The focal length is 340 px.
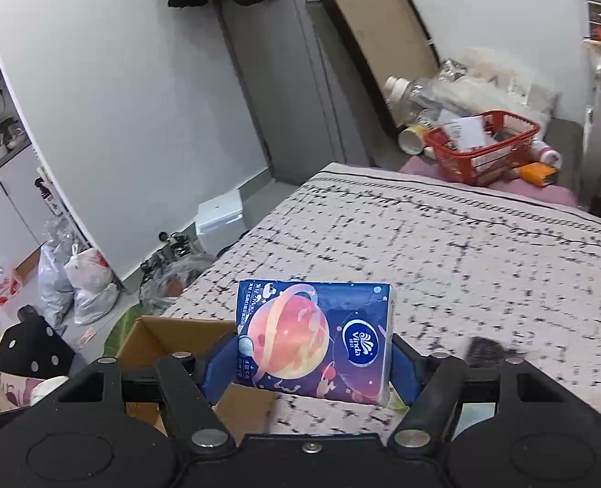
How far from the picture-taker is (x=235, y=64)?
142.7 cm

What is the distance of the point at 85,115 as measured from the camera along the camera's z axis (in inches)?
40.94

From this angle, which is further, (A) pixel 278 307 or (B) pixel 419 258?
(B) pixel 419 258

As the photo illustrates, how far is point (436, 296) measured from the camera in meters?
0.38

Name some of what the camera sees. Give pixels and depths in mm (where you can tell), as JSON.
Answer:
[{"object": "red basket", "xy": [482, 145]}, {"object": "blue tissue pack", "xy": [315, 339], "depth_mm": 124}]

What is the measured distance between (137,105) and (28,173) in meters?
1.33

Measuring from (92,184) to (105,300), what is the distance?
1.576 ft

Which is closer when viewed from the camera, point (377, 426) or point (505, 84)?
point (377, 426)

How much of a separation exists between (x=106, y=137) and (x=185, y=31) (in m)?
0.56

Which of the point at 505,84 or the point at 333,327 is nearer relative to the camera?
the point at 333,327

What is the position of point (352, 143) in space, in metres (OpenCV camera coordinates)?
(0.199, -0.392, 1.304)

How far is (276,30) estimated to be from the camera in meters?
1.16

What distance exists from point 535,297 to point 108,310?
4.792 ft

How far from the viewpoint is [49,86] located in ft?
2.94

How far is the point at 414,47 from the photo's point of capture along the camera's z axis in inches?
31.36

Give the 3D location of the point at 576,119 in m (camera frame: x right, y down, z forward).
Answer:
(0.726, -0.341, 0.654)

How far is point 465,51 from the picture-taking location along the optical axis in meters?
0.78

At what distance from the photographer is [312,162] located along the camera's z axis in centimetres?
152.7
